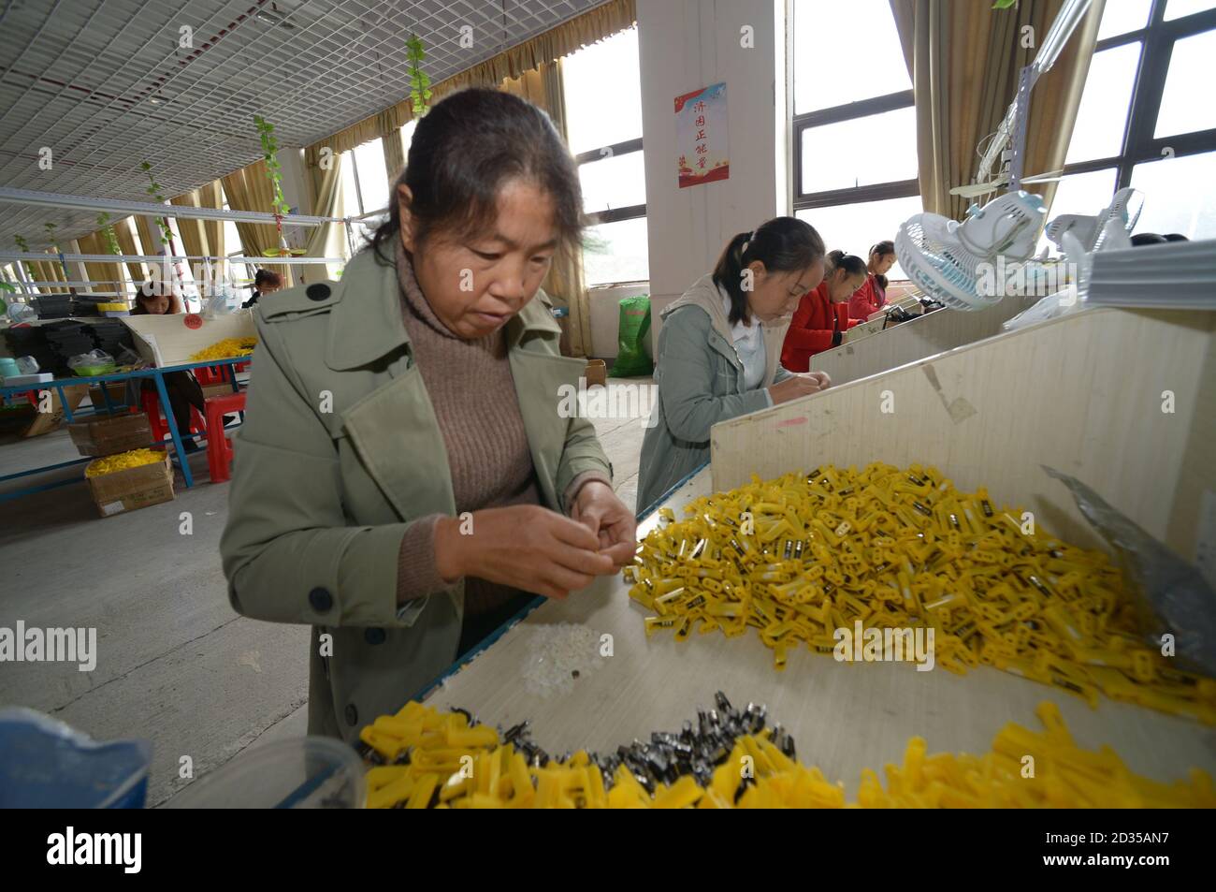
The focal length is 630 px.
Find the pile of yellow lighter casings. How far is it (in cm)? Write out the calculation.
Pixel: (122, 461)
Opposite edges: (84, 470), (163, 453)
Apparent size = √((163 - 84)² + (470 - 453)²) = 81 px
Real size ≈ 33.7 cm
Depth = focal length · real size / apparent size = 630 · 33.7 / 81 = 262.1 cm
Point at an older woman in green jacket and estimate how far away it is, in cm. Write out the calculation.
Pixel: (425, 426)
Opposite edges: (347, 738), (507, 95)
Apparent size = √((507 - 347)² + (738 - 95)²) = 663 px
Real size ≈ 81.4 cm
Depth = focal length · real size / apparent size = 630 · 81.4 / 663 = 77.3 cm
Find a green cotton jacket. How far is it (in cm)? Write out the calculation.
Pixel: (366, 485)
Opposite edges: (315, 733), (396, 269)
Apparent size = √((396 - 315)² + (733 - 269)²) = 471 px
Real size ≈ 58.0 cm
Depth = focal length · real size / apparent size = 630 · 58.0 / 471 = 77.6 cm
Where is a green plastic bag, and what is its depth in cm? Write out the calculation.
Pixel: (633, 339)
Opposite edges: (630, 376), (637, 296)
Apparent size = √((637 - 630)² + (376 - 296)²) = 80 px
Real size ≈ 58.6 cm
Depth = focal length · real size / apparent size = 630 · 58.6 / 80 = 461.5 cm
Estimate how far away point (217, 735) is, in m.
1.31
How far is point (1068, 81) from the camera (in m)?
2.76
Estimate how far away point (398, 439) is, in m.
0.79
